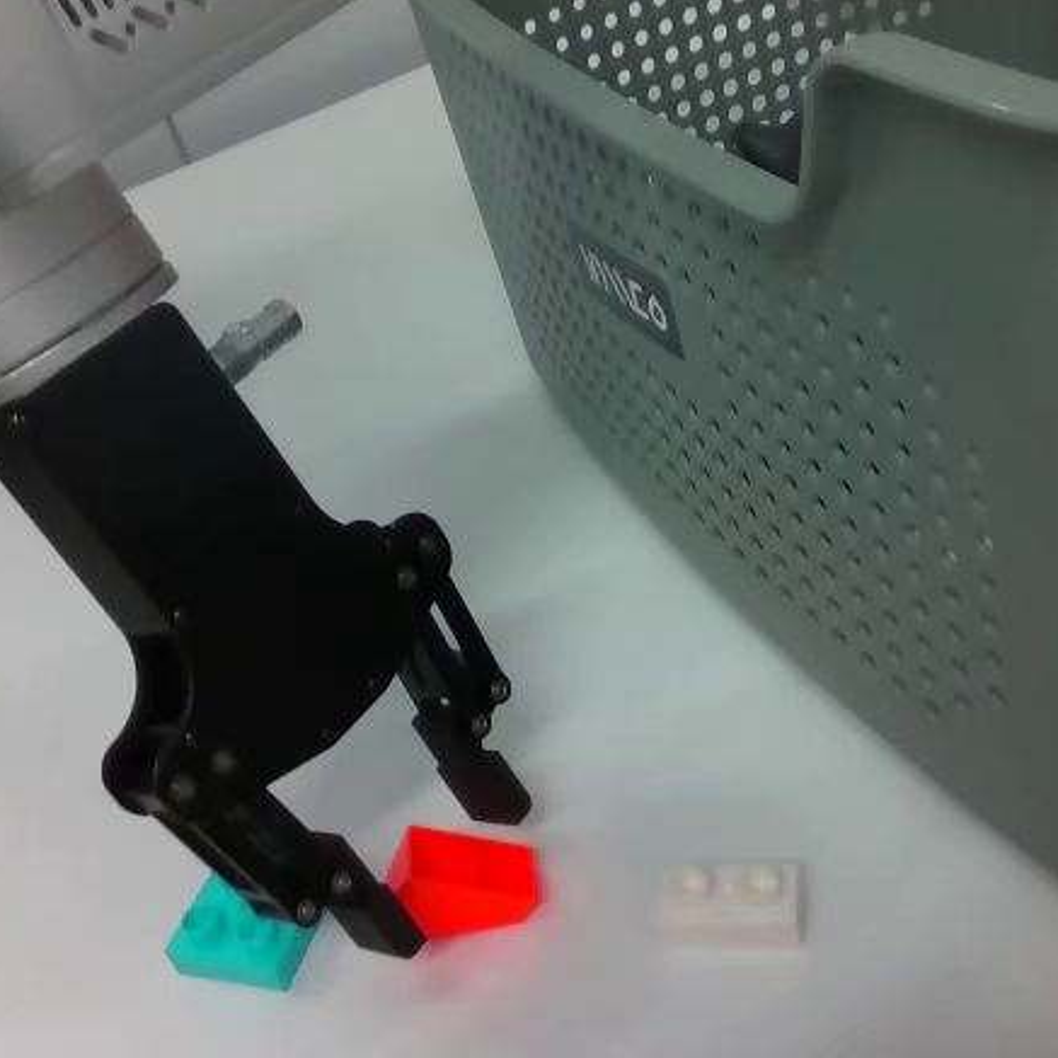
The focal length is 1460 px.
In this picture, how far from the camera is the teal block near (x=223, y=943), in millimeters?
357 millimeters.
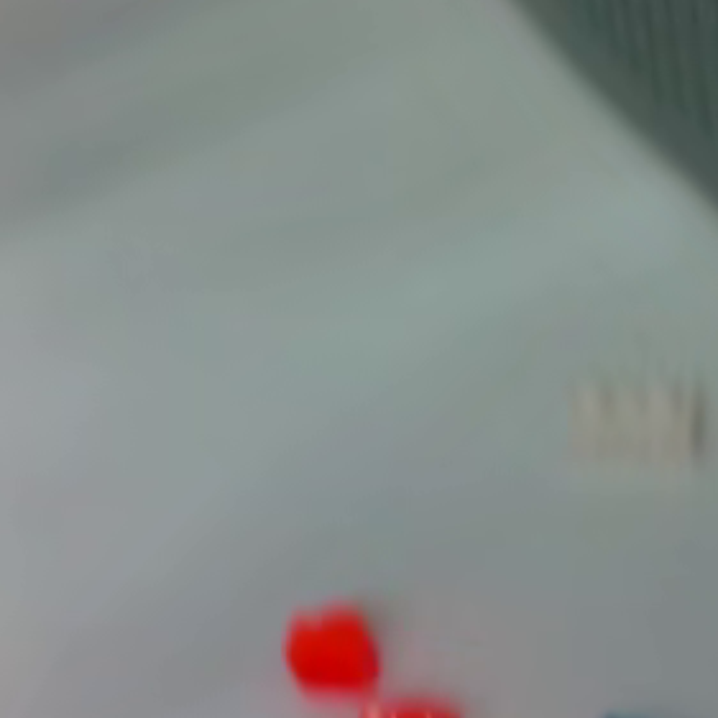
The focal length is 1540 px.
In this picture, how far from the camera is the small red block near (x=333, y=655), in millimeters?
320 millimeters.
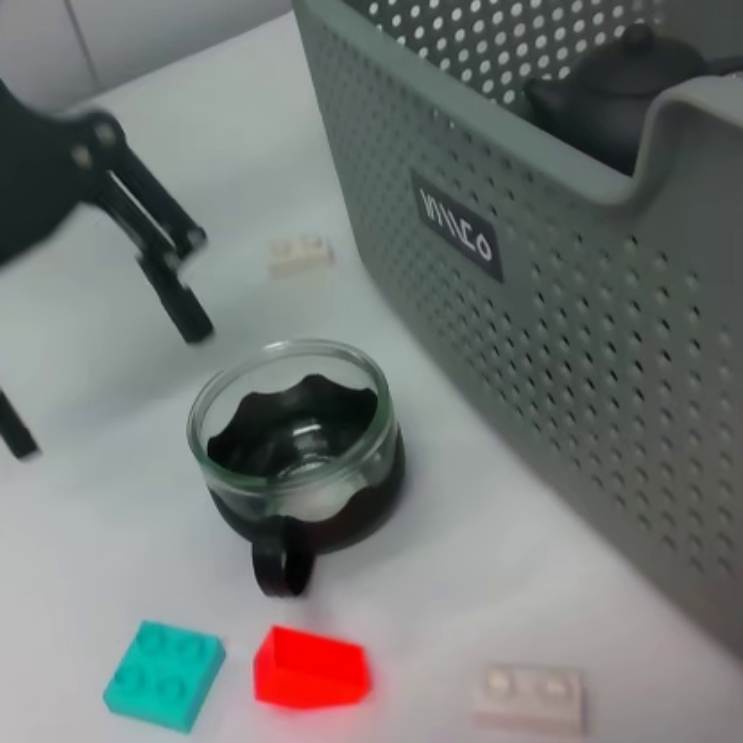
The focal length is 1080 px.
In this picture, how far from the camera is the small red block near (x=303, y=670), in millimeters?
345 millimeters.
